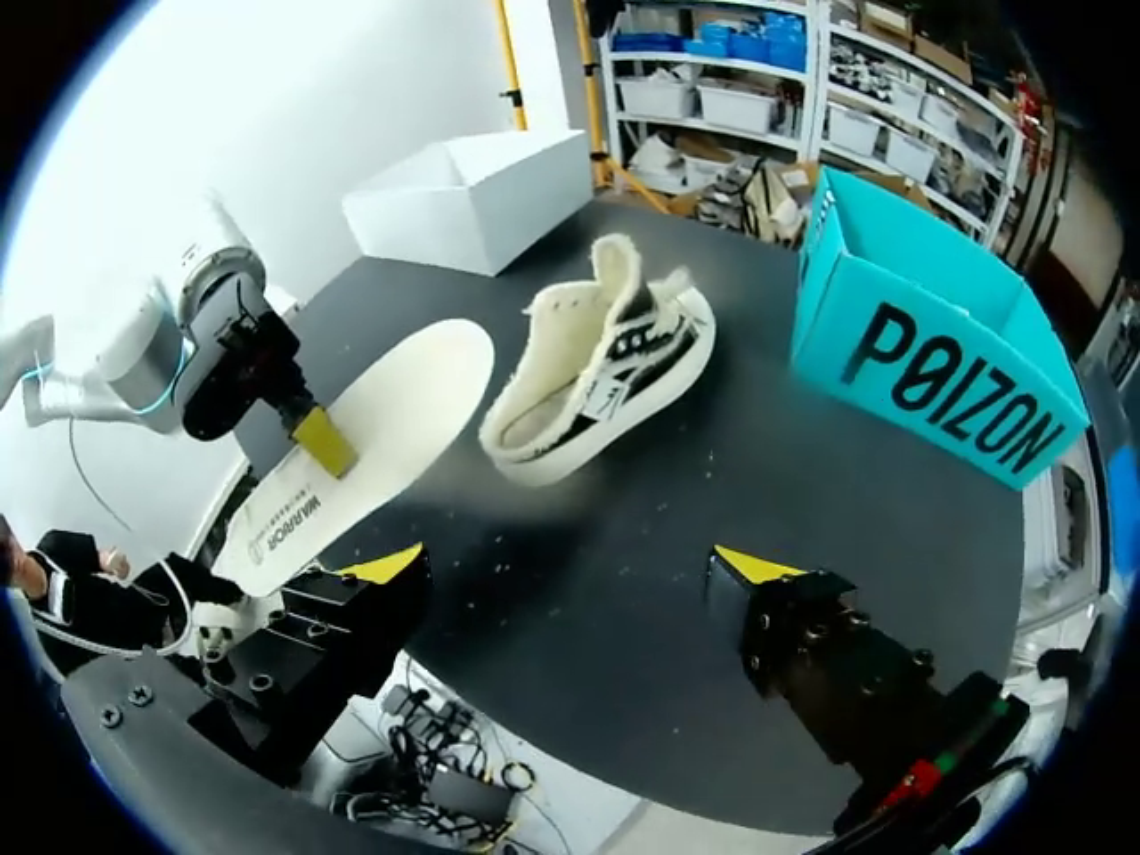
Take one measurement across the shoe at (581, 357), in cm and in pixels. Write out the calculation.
Real size ~ 13.3 cm
Endpoints: (533, 304), (639, 421)
Size in pixels = sqrt((639 - 533)**2 + (421 - 304)**2) = 158 px
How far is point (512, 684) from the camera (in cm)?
22.0
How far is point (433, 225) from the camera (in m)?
0.46
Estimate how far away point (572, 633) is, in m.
0.24
